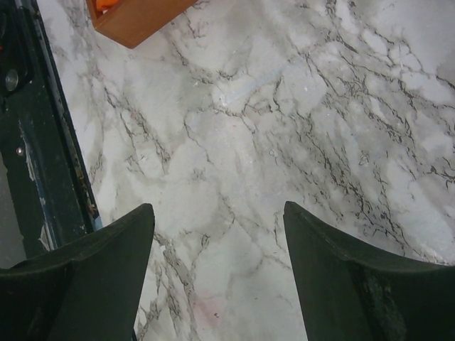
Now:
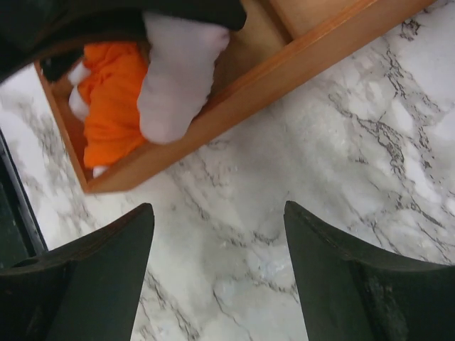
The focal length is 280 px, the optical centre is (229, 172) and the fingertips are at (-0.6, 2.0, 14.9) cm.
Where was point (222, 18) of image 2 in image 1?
out of view
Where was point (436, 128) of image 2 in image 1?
out of view
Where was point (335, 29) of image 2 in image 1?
out of view
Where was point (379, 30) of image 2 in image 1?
out of view
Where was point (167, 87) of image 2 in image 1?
out of view
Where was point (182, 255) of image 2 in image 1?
[165, 96]
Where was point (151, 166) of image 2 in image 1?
[149, 13]
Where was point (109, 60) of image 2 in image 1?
out of view
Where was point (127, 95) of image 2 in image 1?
out of view
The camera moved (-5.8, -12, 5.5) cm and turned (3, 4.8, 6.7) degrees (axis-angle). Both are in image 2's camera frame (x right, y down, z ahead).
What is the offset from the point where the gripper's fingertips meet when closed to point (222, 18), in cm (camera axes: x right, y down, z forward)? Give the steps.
Match in image 1: out of view, so can't triangulate
Estimated depth ≈ 13.6 cm
Right of the camera = (x - centre x) * depth / focal length = (222 - 229) * 13.6 / 280 = -0.3 cm
Down from the camera = (y - centre y) * depth / focal length = (18 - 172) * 13.6 / 280 = -7.5 cm
From the fingertips = (right, down, depth) - fingertips = (-0.3, -7.5, 13.6) - (-0.6, 2.0, 14.9) = (0.3, -9.5, -1.3) cm
Between the fingers? no
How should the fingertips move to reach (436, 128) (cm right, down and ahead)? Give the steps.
Match in image 1: out of view, so can't triangulate
Estimated depth ≈ 16.4 cm
Right of the camera ≈ 12.3 cm
Down from the camera ≈ -2.6 cm
From the fingertips = (right, down, depth) - fingertips = (12.3, -2.6, 16.4) - (-0.6, 2.0, 14.9) = (12.9, -4.6, 1.5) cm
Between the fingers? no
